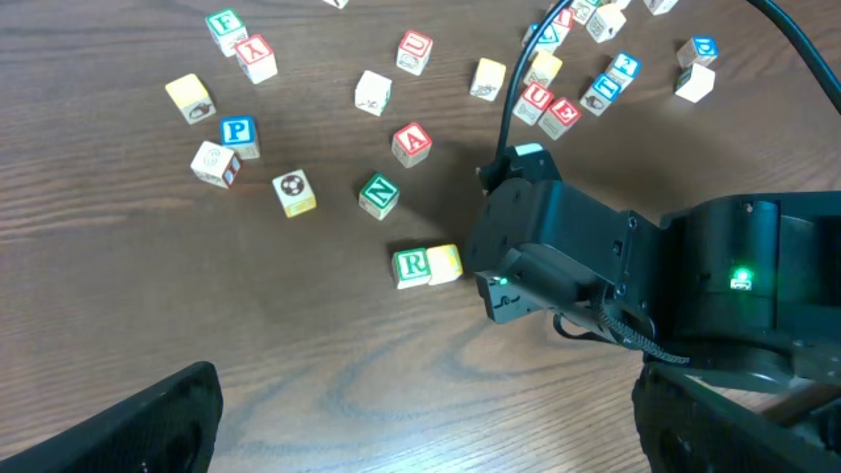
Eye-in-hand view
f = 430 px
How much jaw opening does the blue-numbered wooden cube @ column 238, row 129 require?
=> Around 32 millimeters, I'd say.
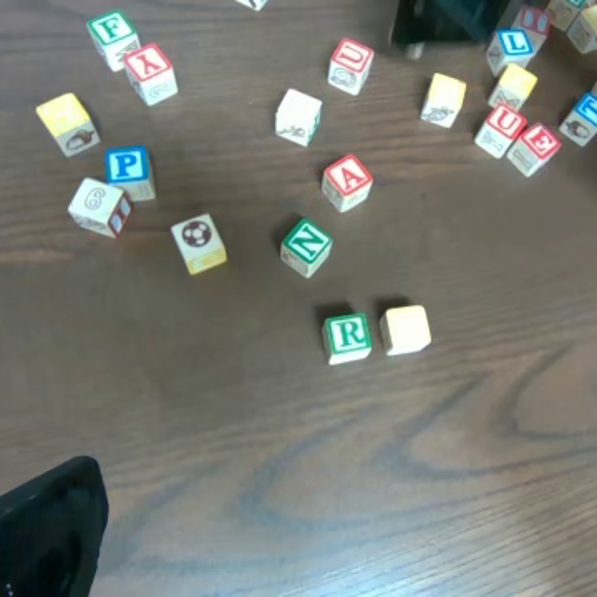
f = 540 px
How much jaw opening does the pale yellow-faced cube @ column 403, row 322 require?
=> Around 36 millimeters, I'd say.
